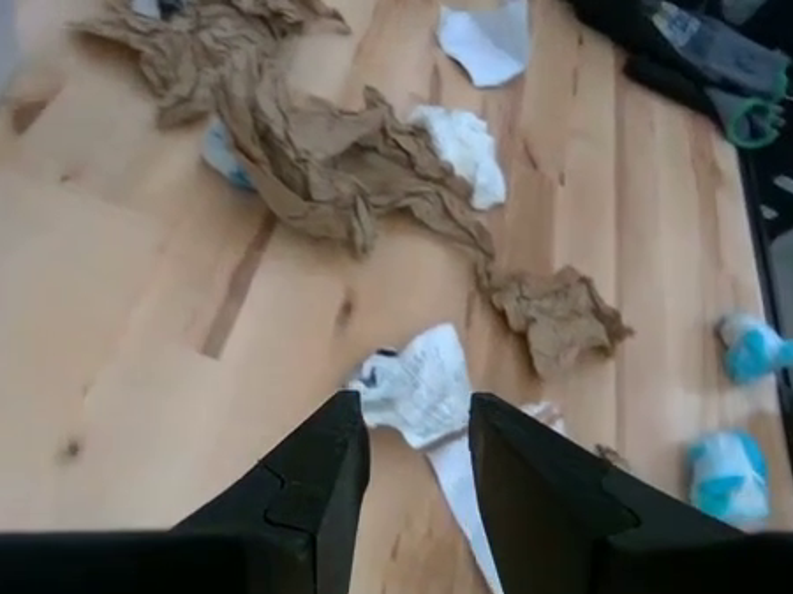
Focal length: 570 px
Q1. Where is the smaller brown scrap @ x=552, y=307 left-right relative to the gripper fingers, and how far?
A1. Right by 10 cm.

Q2. Quick check: fingertips to the smaller brown scrap @ x=552, y=307, along the approach axis, how far?
A2. 23 cm.

